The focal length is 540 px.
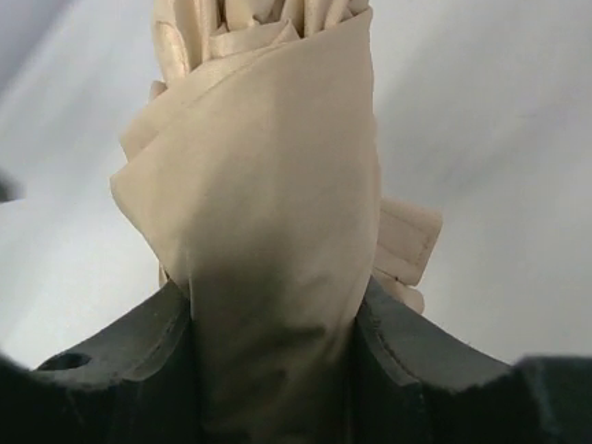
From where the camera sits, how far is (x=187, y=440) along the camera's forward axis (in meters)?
0.090

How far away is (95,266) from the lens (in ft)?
1.920

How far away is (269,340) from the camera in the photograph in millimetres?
104

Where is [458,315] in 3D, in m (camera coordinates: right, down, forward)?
(0.127, 0.073, 0.424)

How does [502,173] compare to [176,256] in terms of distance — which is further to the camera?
[502,173]

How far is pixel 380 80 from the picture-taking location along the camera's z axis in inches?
20.20

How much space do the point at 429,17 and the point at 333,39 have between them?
0.454 meters

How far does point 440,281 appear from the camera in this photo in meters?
0.437

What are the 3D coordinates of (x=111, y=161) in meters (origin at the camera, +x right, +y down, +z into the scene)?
(-0.218, -0.073, 0.624)

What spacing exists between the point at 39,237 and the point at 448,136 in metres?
0.482

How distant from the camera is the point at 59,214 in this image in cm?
63.2

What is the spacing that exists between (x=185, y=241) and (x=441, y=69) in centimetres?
44.0

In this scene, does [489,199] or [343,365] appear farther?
[489,199]

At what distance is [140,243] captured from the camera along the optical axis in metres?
0.571

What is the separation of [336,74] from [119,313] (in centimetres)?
50.2

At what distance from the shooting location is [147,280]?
21.73 inches

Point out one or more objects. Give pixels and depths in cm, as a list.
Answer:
- bunched canopy fabric (272, 211): 10.1 cm

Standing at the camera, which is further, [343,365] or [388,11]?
[388,11]
